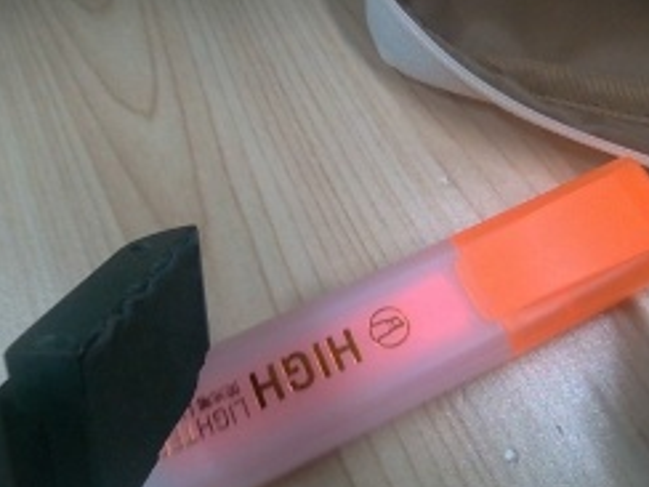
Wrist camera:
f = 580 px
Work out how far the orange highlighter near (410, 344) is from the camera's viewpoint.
The camera is 9.6 cm from the orange highlighter near (410, 344).
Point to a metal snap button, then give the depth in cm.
This image doesn't seem to have a metal snap button in it.
